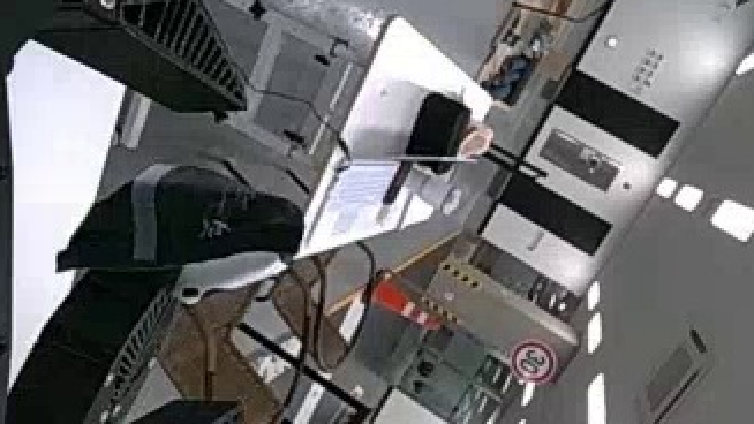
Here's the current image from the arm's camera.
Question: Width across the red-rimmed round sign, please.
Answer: 1.5 feet

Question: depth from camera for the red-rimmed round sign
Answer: 16.0 feet

